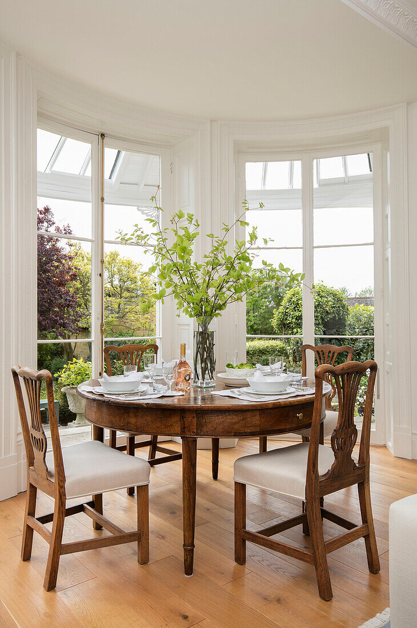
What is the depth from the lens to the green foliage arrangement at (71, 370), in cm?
377.3
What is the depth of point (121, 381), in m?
2.252
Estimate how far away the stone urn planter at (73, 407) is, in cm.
374.0
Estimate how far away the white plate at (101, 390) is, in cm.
228.9
